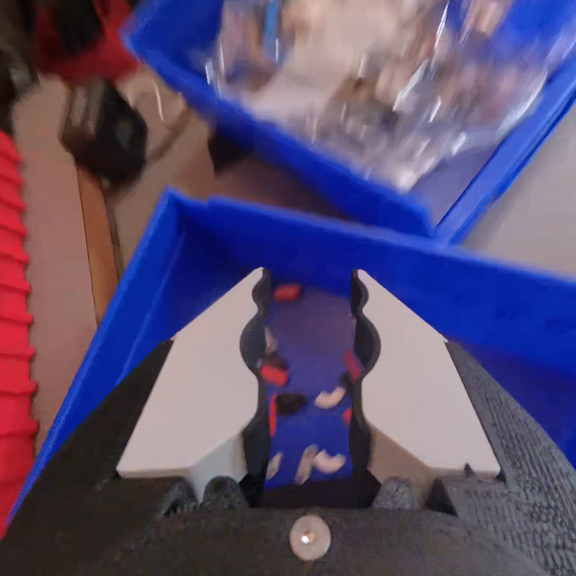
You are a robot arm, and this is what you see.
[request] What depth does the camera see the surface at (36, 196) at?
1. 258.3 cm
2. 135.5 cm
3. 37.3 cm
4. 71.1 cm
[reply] 3
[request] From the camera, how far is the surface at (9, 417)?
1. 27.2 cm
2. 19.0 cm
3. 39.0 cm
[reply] 1
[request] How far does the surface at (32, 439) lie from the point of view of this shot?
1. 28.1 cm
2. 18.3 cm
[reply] 1
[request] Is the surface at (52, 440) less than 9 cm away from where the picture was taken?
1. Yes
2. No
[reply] 2
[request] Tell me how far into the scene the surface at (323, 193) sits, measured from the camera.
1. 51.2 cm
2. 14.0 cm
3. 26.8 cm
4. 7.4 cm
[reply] 3
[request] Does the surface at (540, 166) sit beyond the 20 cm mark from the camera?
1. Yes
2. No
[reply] 1
